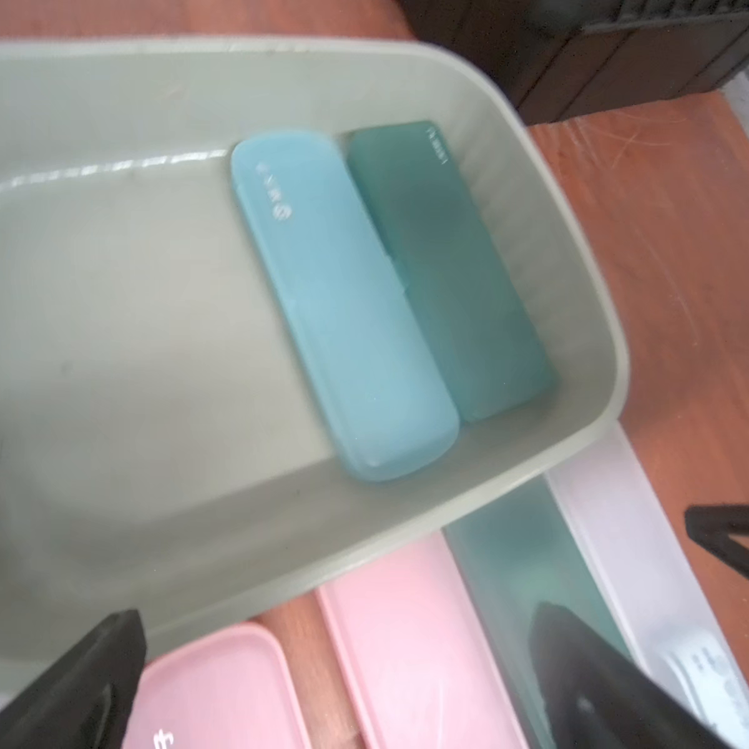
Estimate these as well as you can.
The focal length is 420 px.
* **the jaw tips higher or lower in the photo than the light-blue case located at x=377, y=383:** lower
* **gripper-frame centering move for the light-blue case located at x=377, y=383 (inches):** right 0.8 / down 0.8
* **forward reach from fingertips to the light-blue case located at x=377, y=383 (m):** 0.151
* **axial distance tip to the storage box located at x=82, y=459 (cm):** 10.3
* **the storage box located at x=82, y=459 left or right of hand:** left
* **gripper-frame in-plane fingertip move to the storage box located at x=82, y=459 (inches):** left 4.9 / down 1.3
